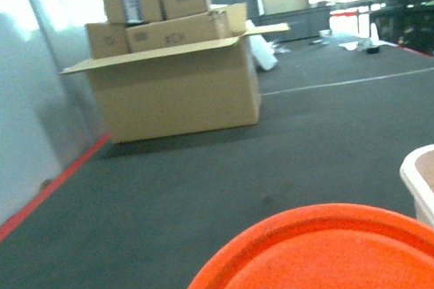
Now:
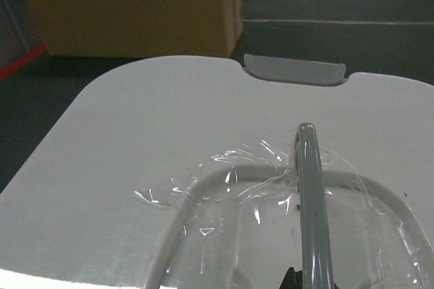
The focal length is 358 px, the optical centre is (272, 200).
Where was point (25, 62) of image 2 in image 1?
[94, 151]
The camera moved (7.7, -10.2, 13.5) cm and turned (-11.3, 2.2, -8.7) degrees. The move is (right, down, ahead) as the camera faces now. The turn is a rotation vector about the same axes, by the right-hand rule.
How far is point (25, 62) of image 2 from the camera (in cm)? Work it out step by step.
Match in image 1: (94, 151)
Lens distortion: small
Corrected for the turn = (94, 151) rotated by (11.3, -2.2, 8.7) degrees = (82, 44)
Shift in x = 82 - 25 = 57 px
Pixels from centre = 82 - 272 = -190 px
Depth = (focal length * move right - pixels from centre * move ahead) / shift = (358 * 7.7 - (-190) * 13.5) / 57 = (2756.6 - (-2565)) / 57 = 5321.6 / 57 = 93.4 cm
